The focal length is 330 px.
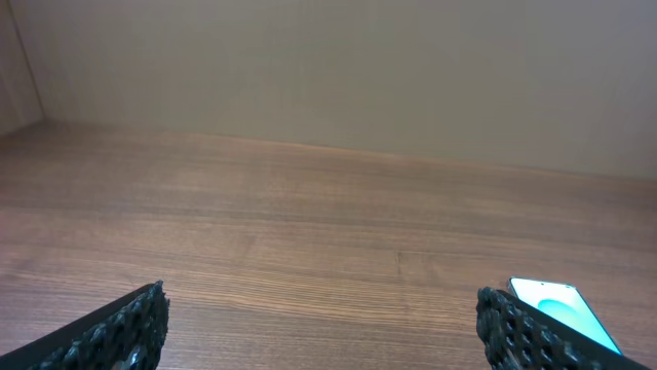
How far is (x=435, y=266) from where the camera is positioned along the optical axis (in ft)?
1.197

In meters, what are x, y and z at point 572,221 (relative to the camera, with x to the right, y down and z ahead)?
(0.349, 0.050, 0.473)

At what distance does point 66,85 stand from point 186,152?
0.282 meters

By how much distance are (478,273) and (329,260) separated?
16.4 cm

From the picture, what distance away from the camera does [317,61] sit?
21.97 inches

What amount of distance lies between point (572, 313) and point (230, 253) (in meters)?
0.345

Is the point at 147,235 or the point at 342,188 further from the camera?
the point at 342,188

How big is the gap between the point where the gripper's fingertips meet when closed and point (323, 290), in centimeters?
23.7

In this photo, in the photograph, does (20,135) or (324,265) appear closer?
(324,265)

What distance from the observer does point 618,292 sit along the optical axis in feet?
1.165

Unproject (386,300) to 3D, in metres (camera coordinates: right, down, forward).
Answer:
(0.055, 0.109, 0.317)

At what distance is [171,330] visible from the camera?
0.273m

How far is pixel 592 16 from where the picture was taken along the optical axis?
50.3cm

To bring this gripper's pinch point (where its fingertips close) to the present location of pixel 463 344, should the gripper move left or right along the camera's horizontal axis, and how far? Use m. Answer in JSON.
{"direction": "right", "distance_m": 0.115}

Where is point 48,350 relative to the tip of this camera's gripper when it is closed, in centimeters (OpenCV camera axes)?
(-4.9, -0.5, -3.7)

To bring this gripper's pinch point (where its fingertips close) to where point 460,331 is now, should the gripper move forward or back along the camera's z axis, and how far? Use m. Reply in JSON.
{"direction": "forward", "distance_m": 0.198}

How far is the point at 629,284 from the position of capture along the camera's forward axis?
368 millimetres

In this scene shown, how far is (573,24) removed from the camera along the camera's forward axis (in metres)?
0.509

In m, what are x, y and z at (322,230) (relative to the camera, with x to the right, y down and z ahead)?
(-0.008, 0.054, 0.406)

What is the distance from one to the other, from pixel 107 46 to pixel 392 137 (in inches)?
20.74

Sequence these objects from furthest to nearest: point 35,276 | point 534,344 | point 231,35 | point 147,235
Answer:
point 231,35
point 147,235
point 35,276
point 534,344

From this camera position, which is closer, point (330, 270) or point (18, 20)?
point (330, 270)

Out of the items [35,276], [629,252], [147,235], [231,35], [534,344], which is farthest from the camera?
[231,35]

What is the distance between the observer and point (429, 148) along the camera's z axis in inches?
24.48

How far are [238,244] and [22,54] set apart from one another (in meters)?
0.580

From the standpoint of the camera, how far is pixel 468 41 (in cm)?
53.0

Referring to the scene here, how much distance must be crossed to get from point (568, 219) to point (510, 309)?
19.56 inches
